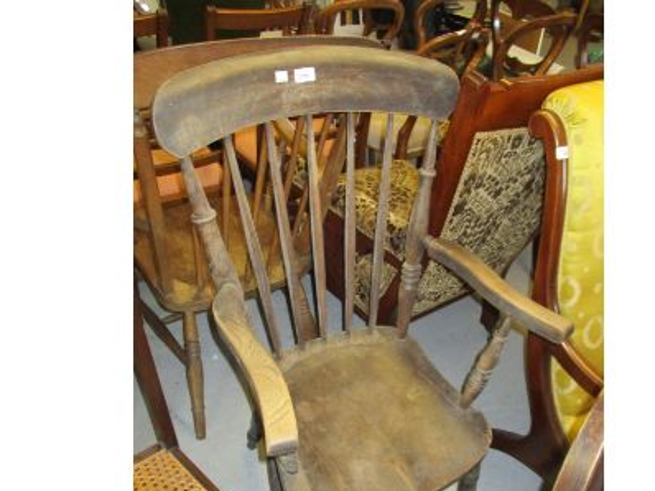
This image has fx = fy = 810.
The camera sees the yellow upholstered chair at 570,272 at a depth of 1.56 meters.
